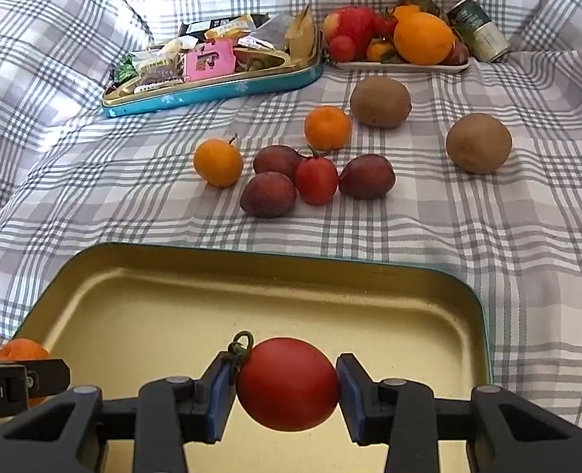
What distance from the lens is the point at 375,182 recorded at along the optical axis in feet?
1.06

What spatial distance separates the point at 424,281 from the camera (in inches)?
10.79

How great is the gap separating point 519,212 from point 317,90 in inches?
11.05

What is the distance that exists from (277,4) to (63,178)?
16.82 inches

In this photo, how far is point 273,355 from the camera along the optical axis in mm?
116

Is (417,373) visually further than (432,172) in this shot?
No

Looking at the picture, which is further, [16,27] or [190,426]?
[16,27]

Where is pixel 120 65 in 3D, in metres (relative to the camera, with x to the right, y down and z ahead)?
(-0.257, -0.262, 0.577)

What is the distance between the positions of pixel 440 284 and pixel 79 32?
2.030ft

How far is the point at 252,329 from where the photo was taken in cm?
28.5

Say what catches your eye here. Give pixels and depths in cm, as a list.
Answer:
- small stemmed tomato [316, 180]: 32.8 cm
- large orange [422, 37]: 44.9 cm
- red tomato [287, 383]: 11.1 cm
- can [478, 31]: 51.1 cm
- small white plate [403, 66]: 49.0 cm
- checked grey-and-white cloth [565, 254]: 26.5 cm

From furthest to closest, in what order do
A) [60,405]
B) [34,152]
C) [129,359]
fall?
[34,152]
[129,359]
[60,405]

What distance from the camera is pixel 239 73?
1.611 feet

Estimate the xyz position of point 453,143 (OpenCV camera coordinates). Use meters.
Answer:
(0.135, -0.079, 0.333)

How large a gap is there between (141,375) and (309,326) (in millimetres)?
120

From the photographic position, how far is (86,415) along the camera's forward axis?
0.236ft

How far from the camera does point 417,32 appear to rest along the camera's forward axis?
44.9cm

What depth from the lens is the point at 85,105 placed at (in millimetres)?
562
